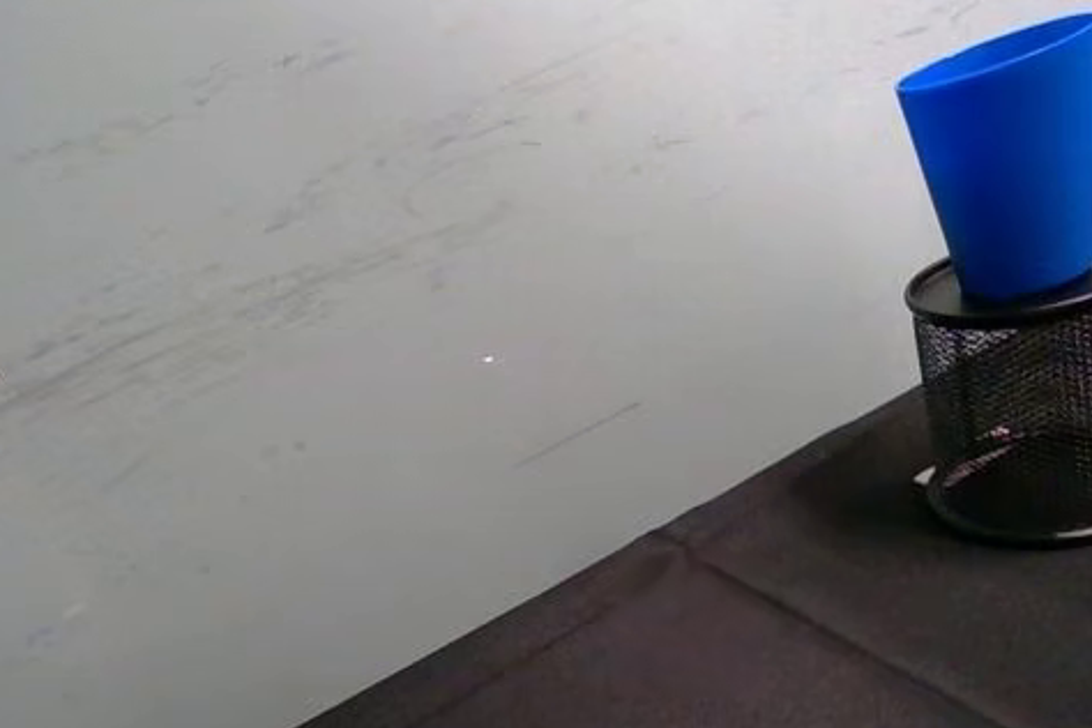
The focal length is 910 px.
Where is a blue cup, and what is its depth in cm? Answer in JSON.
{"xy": [1003, 111], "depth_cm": 29.5}
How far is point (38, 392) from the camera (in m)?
0.619
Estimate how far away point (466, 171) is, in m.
0.657
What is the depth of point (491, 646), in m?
0.436
